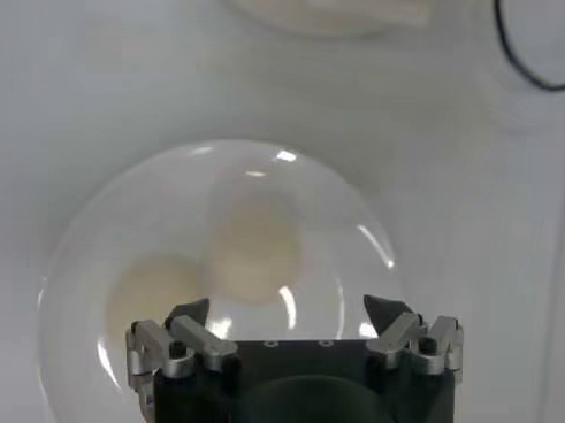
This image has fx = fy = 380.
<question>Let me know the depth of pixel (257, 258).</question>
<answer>Approx. 33.7 centimeters.</answer>
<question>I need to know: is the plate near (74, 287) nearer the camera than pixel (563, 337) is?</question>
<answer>Yes.</answer>
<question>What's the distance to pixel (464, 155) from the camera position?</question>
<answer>Approx. 39.5 centimeters.</answer>
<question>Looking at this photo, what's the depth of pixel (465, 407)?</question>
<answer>Approx. 40.9 centimeters.</answer>
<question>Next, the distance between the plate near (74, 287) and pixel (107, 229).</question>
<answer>Approx. 5.3 centimeters.</answer>
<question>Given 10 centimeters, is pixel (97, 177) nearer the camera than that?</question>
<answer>No.</answer>
